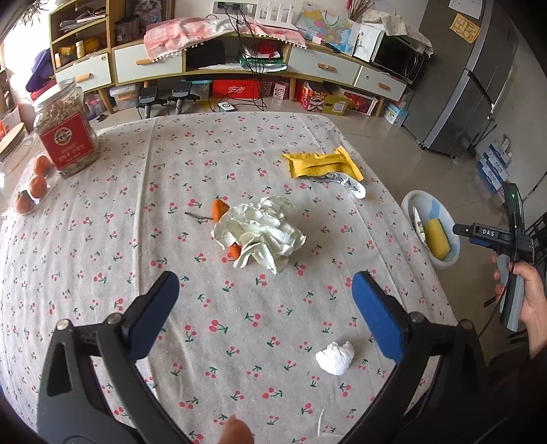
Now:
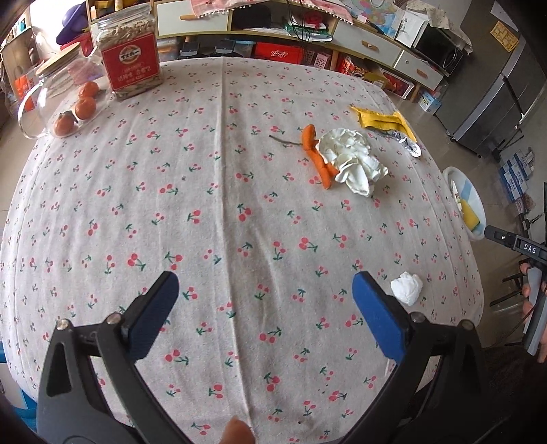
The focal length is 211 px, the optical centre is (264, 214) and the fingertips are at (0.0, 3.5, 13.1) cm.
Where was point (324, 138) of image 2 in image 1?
[224, 218]
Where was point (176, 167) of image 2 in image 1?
[104, 256]
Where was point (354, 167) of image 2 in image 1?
[259, 246]
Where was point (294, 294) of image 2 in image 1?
[206, 371]
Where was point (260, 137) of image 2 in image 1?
[176, 215]
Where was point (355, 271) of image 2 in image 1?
[270, 348]
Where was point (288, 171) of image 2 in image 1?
[201, 251]
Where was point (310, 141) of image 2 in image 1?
[219, 217]
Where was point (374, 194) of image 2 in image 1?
[297, 262]
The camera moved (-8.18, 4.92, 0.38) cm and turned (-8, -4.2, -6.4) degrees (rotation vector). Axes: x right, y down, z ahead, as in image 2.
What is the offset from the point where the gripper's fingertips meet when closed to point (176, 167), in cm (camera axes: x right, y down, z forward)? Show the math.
In image 1: (104, 256)
Lens distortion: too large to triangulate
Depth by eye: about 20.0 cm
Right of the camera: about -9.1 cm
Down from the camera: about -4.9 cm
Offset = (right, down, depth) - fingertips = (-9.1, -4.9, 20.0) - (0.0, 3.5, 13.1) = (-9.1, -8.4, 6.9) cm
Would closing now pinch that exact spot? no
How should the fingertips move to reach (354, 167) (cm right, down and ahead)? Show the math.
In image 1: (259, 246)
Lens distortion: too large to triangulate
Depth by eye: about 19.0 cm
Right of the camera: about 8.8 cm
Down from the camera: about -4.7 cm
Offset = (right, down, depth) - fingertips = (8.8, -4.7, 19.0) - (0.0, 3.5, 13.1) = (8.8, -8.2, 5.9) cm
Would closing now pinch that exact spot? no
